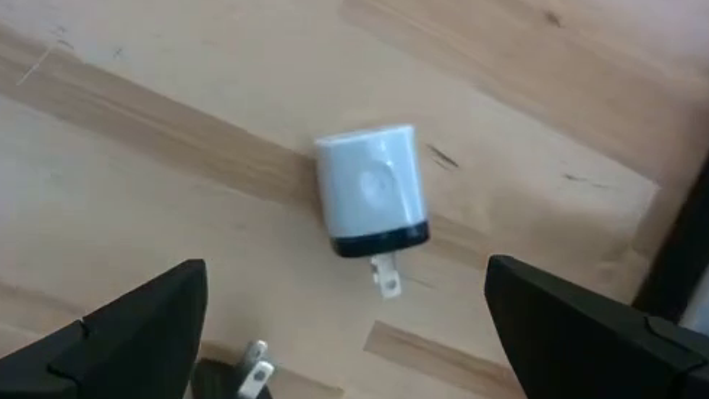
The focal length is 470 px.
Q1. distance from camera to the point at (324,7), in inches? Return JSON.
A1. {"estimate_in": 5.9}

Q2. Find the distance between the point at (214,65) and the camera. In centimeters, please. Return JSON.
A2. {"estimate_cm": 14.4}

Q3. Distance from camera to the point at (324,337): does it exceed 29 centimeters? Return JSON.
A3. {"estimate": false}

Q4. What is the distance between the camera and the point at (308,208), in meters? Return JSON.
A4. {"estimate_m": 0.159}

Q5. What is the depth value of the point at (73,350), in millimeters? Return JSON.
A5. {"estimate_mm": 62}

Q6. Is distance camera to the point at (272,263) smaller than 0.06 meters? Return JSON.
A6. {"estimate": false}

